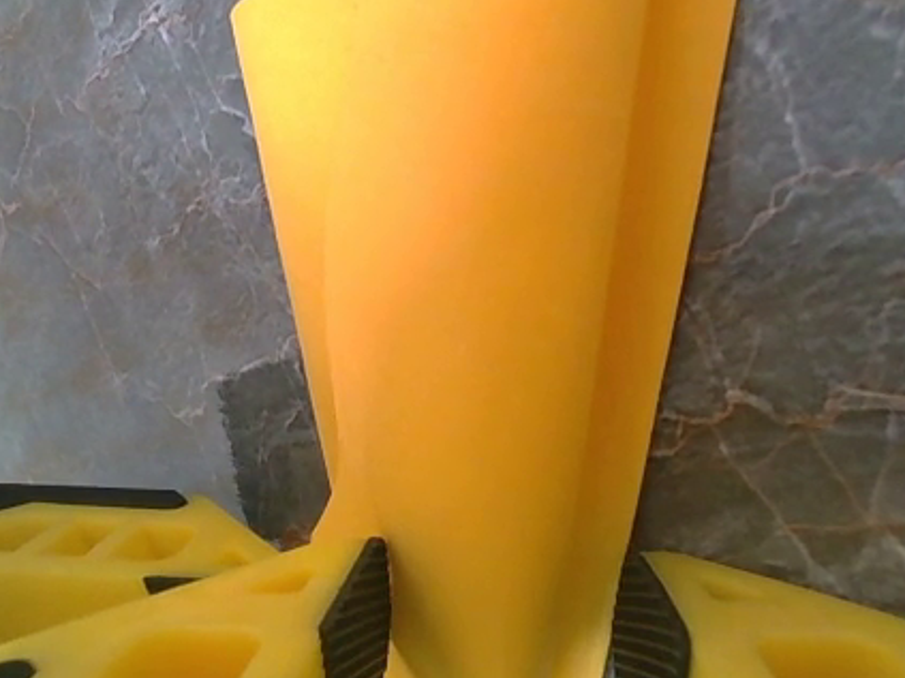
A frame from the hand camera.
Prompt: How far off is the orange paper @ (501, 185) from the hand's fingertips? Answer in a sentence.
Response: Distance from the claw tips to the orange paper @ (501, 185) is estimated at 4.5 cm.

